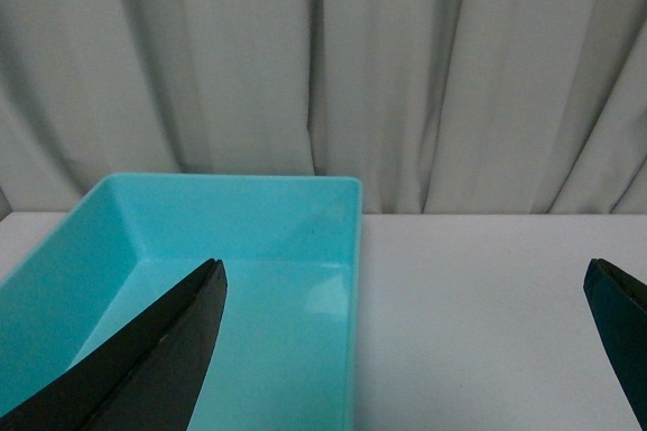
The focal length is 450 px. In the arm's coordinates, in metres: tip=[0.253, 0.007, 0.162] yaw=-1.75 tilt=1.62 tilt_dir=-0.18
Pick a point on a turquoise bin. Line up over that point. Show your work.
Turquoise bin: pixel (283, 234)
Spot straight below the gripper: below the picture
Offset right in the picture: about -0.079 m
Offset up in the picture: about 0.283 m
Picture right, in the arm's axes = (cos(yaw), sin(yaw)) = (cos(-1.75), sin(-1.75)) = (-0.178, -0.984)
Picture up, in the arm's axes = (-sin(yaw), cos(yaw)) = (0.984, -0.178)
Move = offset right * picture right + offset up * picture up = -0.079 * (-0.178, -0.984) + 0.283 * (0.984, -0.178) = (0.293, 0.027) m
Target = tip + move = (0.253, 0.007) + (0.293, 0.027) = (0.546, 0.034) m
Length of the move = sqrt(0.293^2 + 0.027^2) = 0.294 m
Lined up before the move (within 0.02 m)? 0.294 >= 0.02, so no
